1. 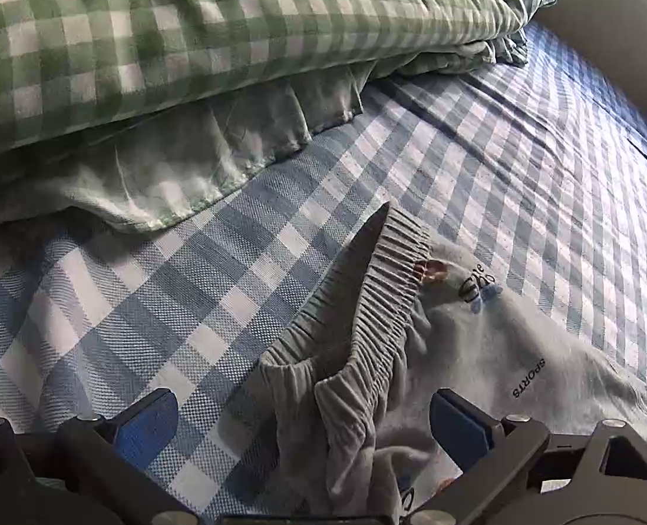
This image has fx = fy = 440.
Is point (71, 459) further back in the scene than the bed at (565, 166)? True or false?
false
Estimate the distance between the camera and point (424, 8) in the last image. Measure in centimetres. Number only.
27.8
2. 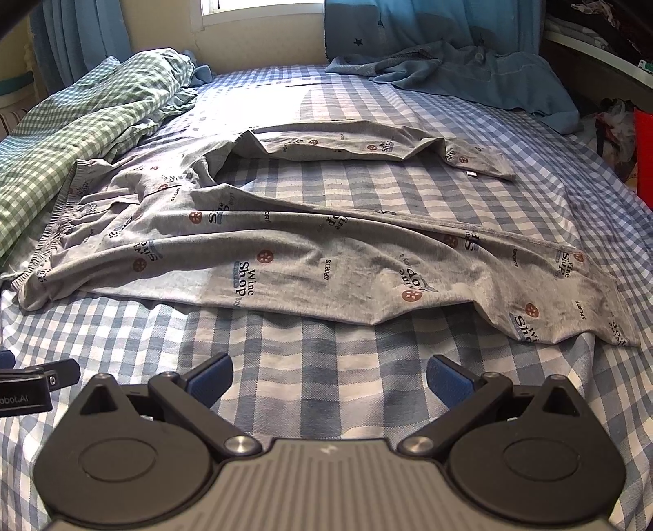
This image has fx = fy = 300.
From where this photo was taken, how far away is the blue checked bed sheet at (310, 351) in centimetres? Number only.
22.6
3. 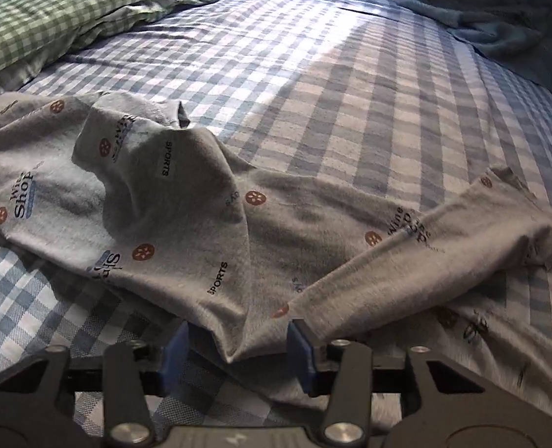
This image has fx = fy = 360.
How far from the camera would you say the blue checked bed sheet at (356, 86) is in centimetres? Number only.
45.3
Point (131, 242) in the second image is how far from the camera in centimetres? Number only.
29.9
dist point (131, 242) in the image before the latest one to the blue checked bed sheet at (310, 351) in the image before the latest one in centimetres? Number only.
25.1
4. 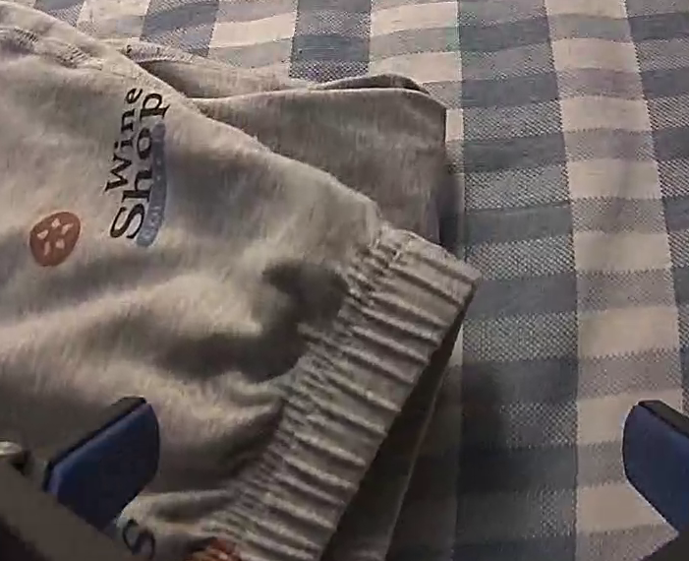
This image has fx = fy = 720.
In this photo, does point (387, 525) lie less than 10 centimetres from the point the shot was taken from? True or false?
false
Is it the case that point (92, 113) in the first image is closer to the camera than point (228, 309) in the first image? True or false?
true
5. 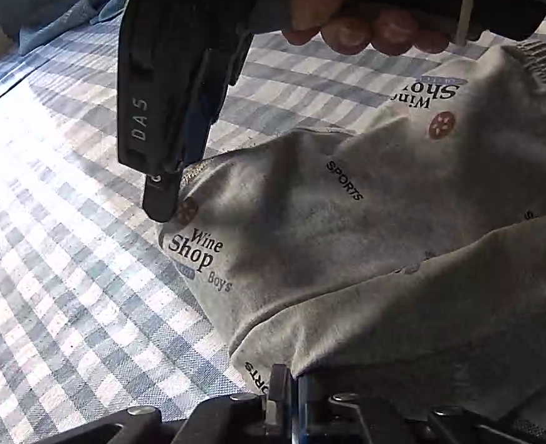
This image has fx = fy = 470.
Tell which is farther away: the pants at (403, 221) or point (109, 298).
point (109, 298)
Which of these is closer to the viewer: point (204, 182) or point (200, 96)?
point (200, 96)
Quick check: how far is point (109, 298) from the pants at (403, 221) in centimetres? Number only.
18.4
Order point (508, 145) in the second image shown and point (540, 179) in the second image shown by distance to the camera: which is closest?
point (540, 179) in the second image shown
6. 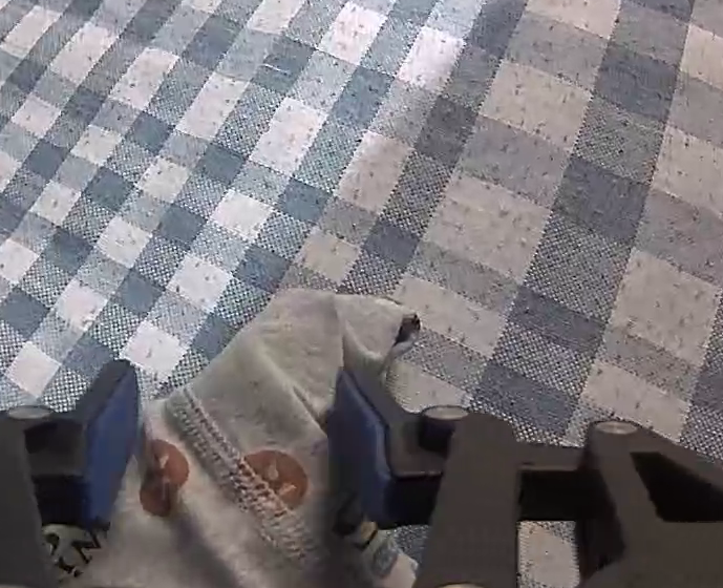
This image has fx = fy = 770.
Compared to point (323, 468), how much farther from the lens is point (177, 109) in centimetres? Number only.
11.0
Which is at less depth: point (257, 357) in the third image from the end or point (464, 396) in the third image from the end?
point (257, 357) in the third image from the end
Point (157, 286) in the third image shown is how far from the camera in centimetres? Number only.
21.3
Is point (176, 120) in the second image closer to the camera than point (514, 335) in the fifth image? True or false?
false
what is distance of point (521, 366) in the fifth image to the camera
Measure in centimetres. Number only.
15.5
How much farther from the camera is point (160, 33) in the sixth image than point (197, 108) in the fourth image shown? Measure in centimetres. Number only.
6.9
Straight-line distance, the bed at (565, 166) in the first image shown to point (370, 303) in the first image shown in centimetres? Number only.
36.5
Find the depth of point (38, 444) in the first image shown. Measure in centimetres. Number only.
7.8
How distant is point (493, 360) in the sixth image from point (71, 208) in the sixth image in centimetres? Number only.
14.1
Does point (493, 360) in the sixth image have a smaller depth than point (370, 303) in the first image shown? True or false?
false
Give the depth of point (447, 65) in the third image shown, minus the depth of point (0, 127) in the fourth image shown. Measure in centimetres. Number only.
34.5
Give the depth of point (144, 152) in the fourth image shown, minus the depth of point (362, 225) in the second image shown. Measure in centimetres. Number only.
-10.7
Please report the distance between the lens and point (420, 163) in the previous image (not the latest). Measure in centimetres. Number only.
21.9
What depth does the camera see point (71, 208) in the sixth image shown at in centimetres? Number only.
24.0
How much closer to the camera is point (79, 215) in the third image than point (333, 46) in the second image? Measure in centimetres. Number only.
64.4
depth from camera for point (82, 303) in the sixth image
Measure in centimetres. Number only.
22.6
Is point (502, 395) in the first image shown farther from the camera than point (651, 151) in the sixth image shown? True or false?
false
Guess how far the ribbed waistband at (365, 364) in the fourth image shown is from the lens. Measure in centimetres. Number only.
16.6
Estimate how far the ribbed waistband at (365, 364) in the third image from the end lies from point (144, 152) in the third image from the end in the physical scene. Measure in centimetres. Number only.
9.0
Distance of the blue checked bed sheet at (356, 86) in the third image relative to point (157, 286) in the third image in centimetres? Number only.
37.3
